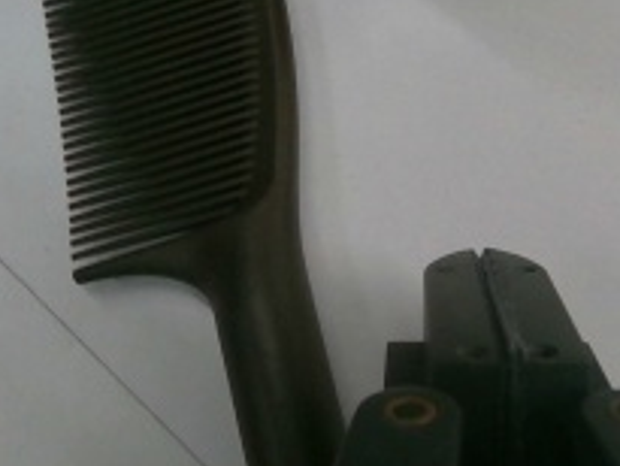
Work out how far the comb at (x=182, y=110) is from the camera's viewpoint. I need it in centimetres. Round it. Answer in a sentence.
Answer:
The comb at (x=182, y=110) lies at roughly 14 centimetres from the camera.
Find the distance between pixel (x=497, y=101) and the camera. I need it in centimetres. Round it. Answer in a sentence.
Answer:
The camera sees pixel (x=497, y=101) at a depth of 14 centimetres.
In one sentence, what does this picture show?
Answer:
A dark comb with a handle rests on a pale surface beside the black jaws of a gripper.
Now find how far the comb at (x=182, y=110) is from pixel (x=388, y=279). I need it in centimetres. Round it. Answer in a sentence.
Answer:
Taking depth into account, pixel (x=388, y=279) and the comb at (x=182, y=110) are 5 centimetres apart.
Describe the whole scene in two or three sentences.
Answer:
A dark brown comb with a thick handle lies on a plain, pale grey surface, with its teeth pointing to the left. The black jaws of a gripper, closed or nearly so, come in from the lower right. A thin dark line runs diagonally across the surface at the lower left.
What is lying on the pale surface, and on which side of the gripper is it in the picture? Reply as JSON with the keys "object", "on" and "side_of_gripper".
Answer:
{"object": "comb", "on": "pale surface", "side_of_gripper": "left"}
